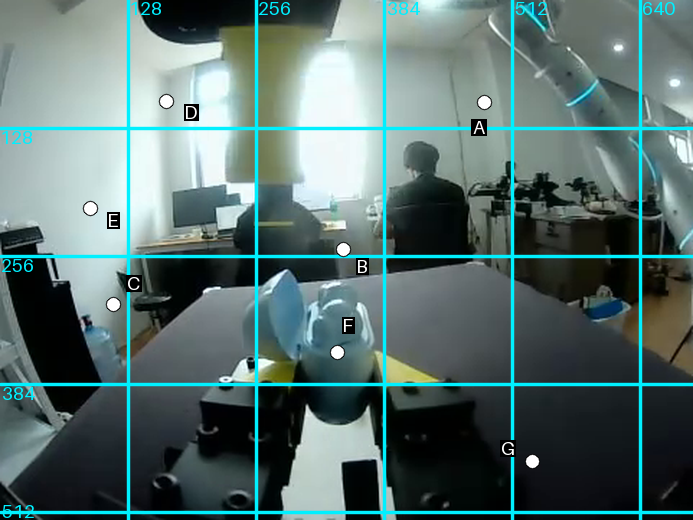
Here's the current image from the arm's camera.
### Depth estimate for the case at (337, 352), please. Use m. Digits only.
0.08

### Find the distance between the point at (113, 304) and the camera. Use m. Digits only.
1.80

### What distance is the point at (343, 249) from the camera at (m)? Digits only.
2.62

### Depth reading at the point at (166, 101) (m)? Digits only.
2.49

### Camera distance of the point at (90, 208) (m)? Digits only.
1.58

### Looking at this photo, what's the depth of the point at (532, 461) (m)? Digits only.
0.16

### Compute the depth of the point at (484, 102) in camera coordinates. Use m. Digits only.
2.48

